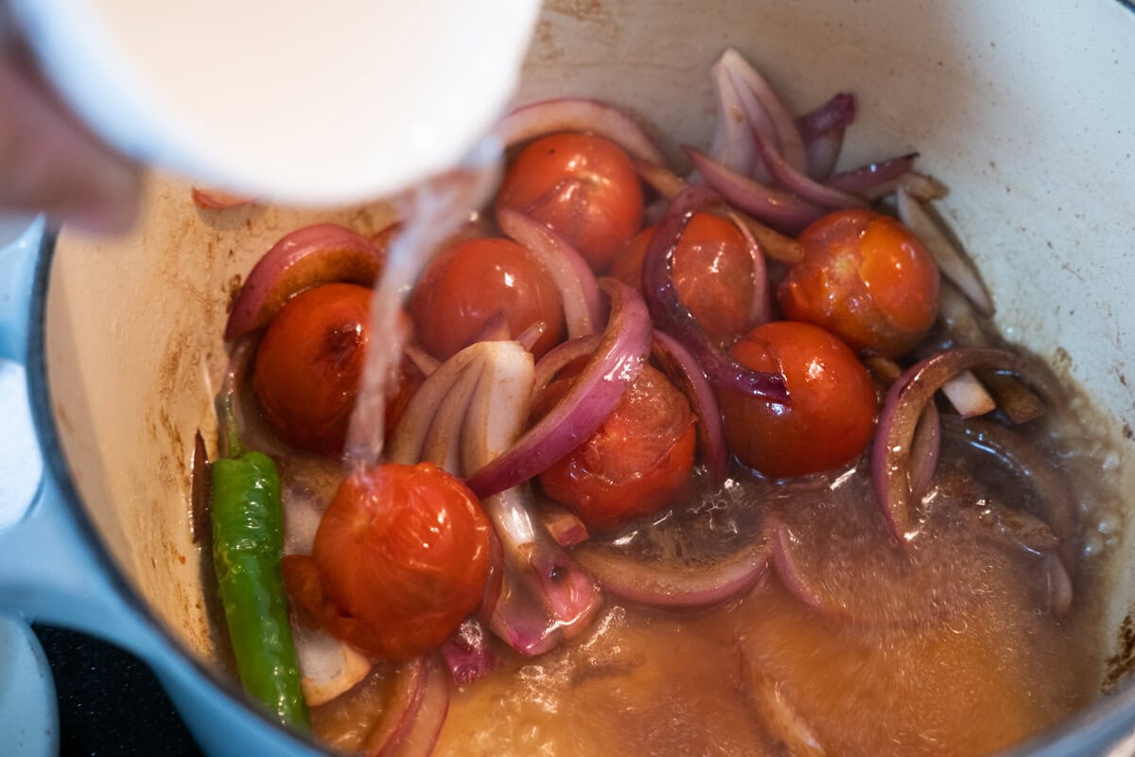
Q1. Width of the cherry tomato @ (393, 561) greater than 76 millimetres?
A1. no

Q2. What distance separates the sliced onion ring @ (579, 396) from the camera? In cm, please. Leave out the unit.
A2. 29

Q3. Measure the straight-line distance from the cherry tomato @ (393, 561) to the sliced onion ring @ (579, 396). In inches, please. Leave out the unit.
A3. 2

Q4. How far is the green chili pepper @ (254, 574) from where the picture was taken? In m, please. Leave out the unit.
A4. 0.28

